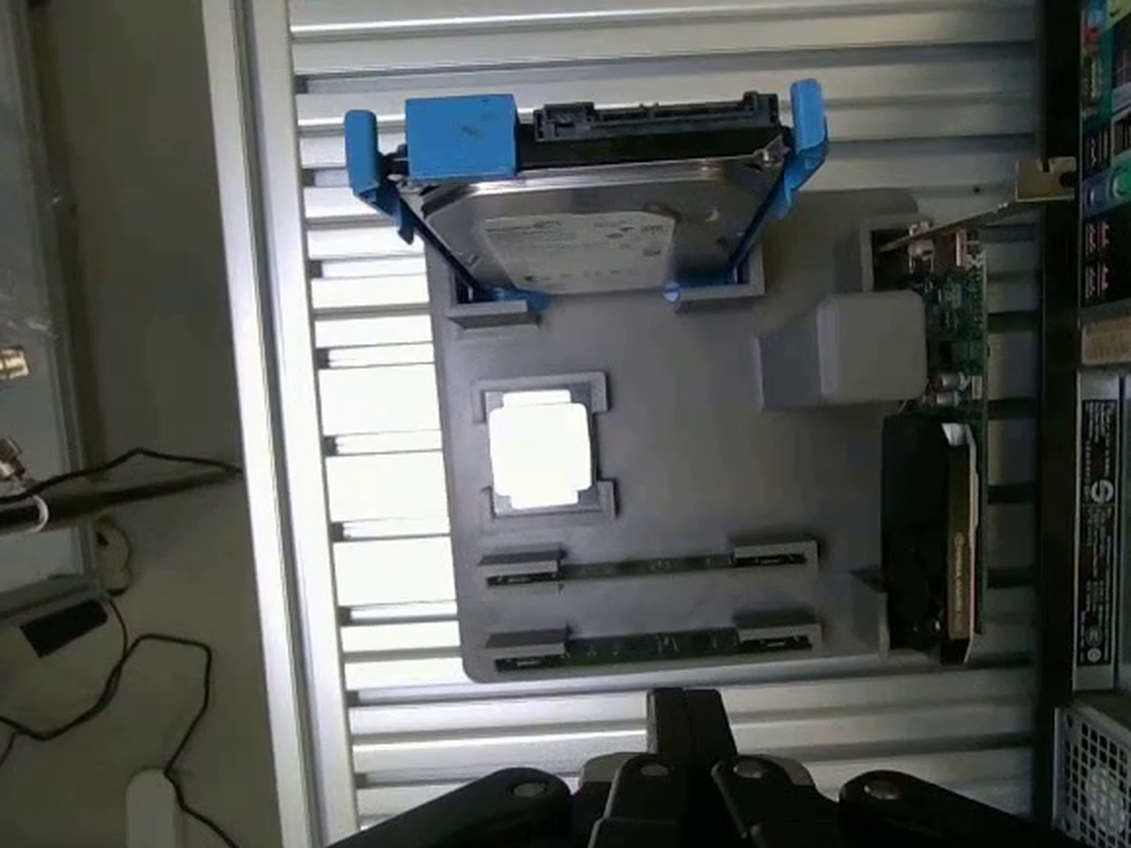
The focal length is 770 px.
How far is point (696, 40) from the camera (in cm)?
33.9
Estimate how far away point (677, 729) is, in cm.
13.1
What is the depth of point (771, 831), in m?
0.089
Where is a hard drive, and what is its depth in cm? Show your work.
Pixel: (577, 196)
Edges: (368, 203), (803, 183)
Apparent size = √((803 - 368)² + (203 - 183)²) = 435 px
Actual size ≈ 11.5 cm
Distance = focal length × actual size / apparent size = 770 × 11.5 / 435 = 20.4 cm
